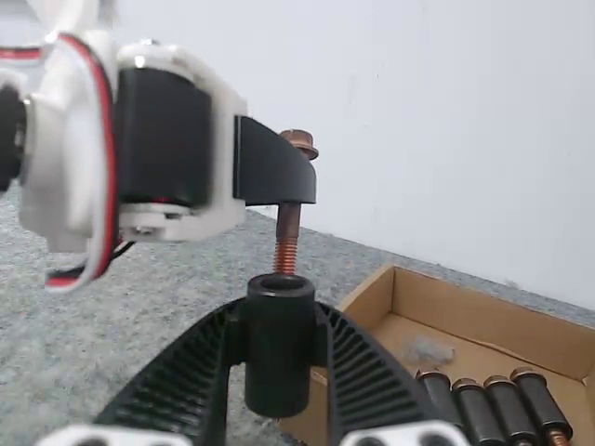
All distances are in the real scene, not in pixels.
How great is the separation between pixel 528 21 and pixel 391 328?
0.286 m

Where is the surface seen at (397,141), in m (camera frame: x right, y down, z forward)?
(0.093, -0.085, 0.433)

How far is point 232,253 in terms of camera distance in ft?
1.320

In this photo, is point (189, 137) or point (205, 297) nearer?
point (189, 137)

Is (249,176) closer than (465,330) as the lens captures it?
Yes

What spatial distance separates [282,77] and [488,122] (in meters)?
0.222

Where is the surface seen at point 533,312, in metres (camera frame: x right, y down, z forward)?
(0.147, 0.058, 0.274)

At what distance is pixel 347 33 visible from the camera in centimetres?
42.6

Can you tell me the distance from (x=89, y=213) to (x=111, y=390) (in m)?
0.166

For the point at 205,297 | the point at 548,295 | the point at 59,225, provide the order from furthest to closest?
1. the point at 548,295
2. the point at 205,297
3. the point at 59,225

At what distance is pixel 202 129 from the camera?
0.330ft

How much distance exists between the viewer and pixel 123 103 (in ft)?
0.286

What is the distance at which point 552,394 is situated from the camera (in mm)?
262

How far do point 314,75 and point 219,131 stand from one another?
1.225 ft

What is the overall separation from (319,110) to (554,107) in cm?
22.4

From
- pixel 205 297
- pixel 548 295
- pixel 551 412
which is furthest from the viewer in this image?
pixel 548 295

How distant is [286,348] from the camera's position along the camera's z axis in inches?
4.29

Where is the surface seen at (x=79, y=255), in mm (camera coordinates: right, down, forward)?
(-195, 28, 360)

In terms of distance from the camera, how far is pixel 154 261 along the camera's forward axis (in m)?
0.366

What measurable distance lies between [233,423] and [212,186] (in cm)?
15.0

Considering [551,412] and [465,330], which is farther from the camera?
[465,330]

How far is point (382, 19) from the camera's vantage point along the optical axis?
0.409 meters

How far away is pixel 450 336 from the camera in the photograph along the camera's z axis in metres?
0.303
